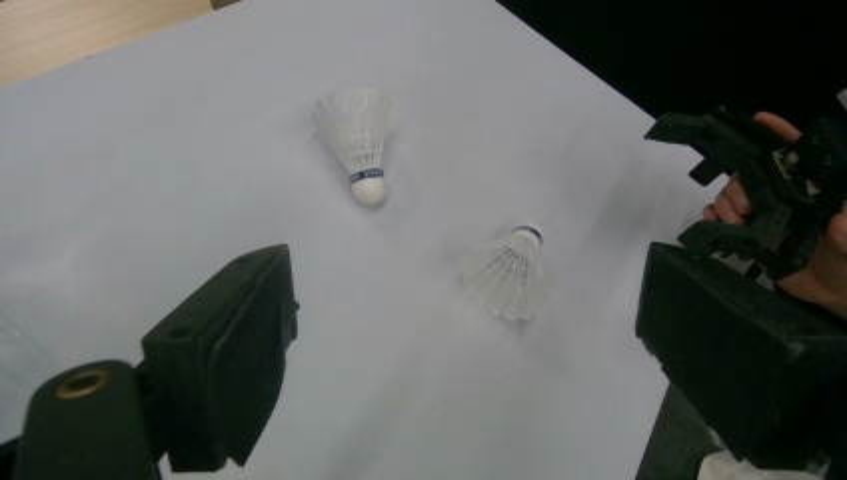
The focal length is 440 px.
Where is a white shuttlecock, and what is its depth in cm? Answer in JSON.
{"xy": [350, 113], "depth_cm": 31.3}
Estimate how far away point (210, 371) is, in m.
0.063
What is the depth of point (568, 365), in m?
0.324
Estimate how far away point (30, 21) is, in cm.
34.5
